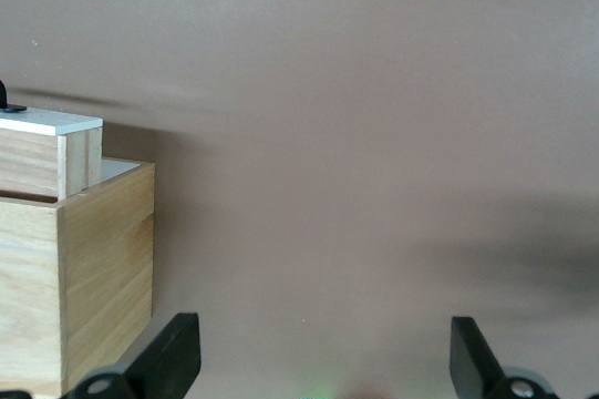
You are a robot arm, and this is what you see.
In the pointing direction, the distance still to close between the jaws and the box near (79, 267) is 28 cm.
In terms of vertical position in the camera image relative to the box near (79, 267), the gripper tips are further down.
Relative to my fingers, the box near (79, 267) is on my left.
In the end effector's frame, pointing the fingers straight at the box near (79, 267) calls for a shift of 28 cm left and 8 cm down.
